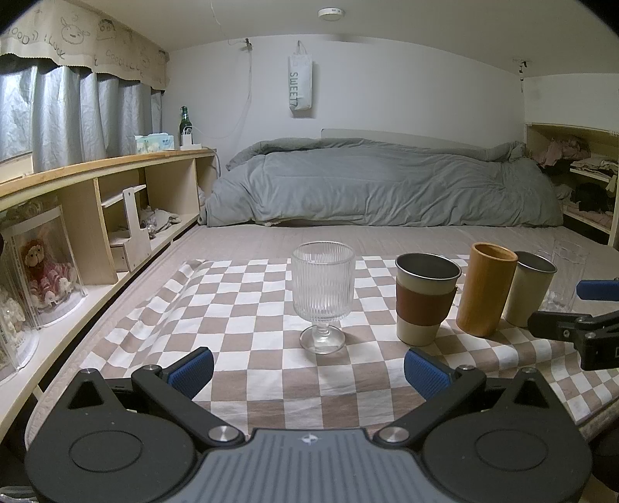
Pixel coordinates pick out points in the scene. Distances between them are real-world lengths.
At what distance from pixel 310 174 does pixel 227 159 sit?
54.3 cm

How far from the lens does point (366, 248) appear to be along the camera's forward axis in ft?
3.014

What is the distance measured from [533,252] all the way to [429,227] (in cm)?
47.1

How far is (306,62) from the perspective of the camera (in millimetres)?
1133

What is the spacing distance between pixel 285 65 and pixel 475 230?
125.7 centimetres

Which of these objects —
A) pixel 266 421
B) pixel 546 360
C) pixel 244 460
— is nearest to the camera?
pixel 244 460

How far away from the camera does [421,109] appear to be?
1.331m

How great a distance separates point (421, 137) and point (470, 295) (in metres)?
1.386

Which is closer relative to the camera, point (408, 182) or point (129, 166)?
point (129, 166)

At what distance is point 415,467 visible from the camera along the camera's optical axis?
1.90 inches

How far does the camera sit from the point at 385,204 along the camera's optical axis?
115.9 cm

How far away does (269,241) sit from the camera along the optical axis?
969mm

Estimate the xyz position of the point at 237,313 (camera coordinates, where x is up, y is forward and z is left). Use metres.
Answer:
(-0.048, 0.431, 0.108)

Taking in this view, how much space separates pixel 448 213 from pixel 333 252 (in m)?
1.074

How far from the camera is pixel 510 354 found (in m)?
0.322

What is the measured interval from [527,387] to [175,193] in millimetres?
1334

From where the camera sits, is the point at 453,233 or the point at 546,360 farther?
the point at 453,233

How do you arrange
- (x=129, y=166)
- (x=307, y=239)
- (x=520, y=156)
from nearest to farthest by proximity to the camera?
(x=129, y=166) → (x=307, y=239) → (x=520, y=156)

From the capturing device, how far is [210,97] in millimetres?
1256

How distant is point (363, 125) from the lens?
137.6 centimetres

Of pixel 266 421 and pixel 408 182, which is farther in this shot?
pixel 408 182

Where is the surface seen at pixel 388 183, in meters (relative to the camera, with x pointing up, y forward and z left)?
(0.427, 1.174, -0.345)

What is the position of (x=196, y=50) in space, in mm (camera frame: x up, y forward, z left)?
(1282, 1122, 621)
